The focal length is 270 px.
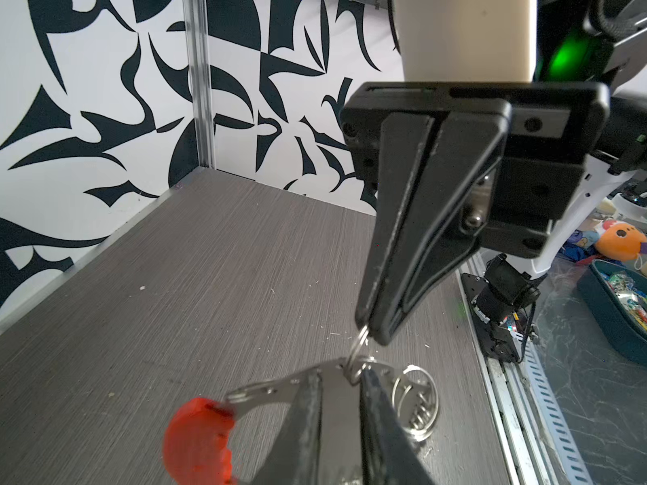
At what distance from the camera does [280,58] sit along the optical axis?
0.64m

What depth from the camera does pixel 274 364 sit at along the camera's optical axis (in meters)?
0.42

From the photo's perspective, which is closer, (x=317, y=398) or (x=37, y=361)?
(x=317, y=398)

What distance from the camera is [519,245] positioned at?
0.12m

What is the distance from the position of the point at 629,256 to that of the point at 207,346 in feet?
3.49

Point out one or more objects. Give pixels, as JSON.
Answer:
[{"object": "silver plate", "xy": [269, 390]}, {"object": "small silver keyring", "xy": [358, 346]}]

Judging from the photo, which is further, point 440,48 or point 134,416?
point 134,416

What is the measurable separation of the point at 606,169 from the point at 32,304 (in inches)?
32.62

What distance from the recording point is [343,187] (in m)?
0.81

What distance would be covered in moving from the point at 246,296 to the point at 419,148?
45.3cm

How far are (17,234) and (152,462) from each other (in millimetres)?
357

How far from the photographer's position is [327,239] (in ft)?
2.15

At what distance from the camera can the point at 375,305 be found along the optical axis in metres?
0.09

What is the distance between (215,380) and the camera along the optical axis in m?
0.39

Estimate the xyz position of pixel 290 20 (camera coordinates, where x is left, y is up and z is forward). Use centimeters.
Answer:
(7.3, 46.2, 59.0)

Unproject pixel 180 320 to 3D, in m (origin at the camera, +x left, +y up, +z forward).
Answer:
(0.224, -0.114, 0.447)

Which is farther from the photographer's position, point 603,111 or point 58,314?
point 58,314

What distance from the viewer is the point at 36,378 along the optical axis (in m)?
0.36
